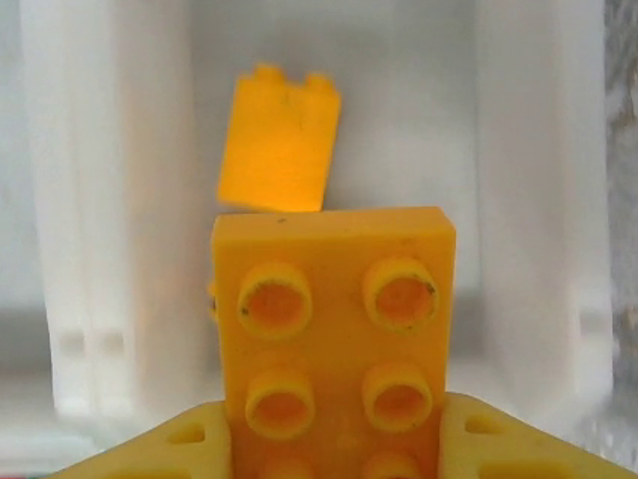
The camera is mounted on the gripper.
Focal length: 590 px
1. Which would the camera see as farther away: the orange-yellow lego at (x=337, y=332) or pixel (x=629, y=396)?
Pixel (x=629, y=396) sits farther back.
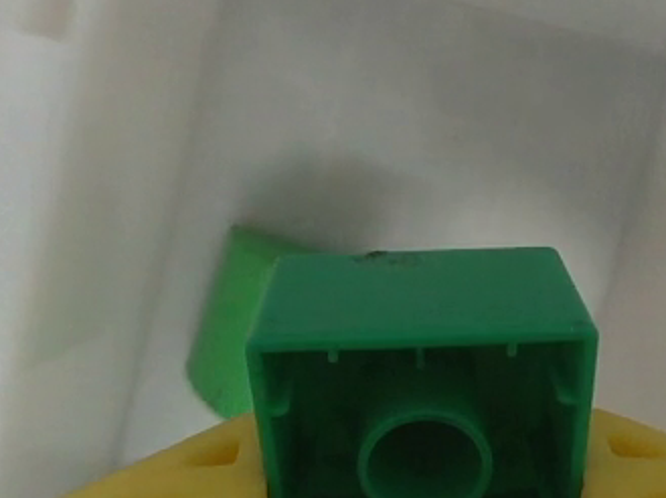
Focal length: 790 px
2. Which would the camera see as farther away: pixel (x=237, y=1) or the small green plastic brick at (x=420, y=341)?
Pixel (x=237, y=1) sits farther back.
